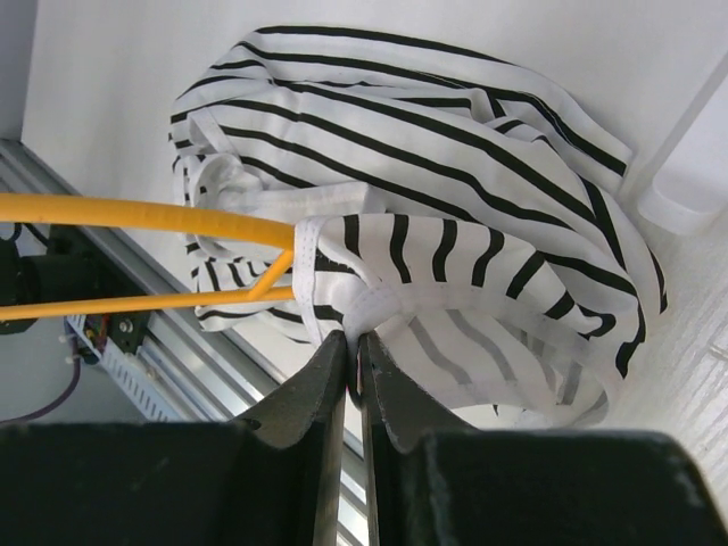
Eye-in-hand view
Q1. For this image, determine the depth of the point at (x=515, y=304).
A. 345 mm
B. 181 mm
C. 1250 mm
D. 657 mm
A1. B

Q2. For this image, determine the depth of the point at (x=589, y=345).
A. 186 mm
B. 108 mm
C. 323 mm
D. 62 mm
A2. A

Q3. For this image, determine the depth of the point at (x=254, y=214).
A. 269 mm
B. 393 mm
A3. A

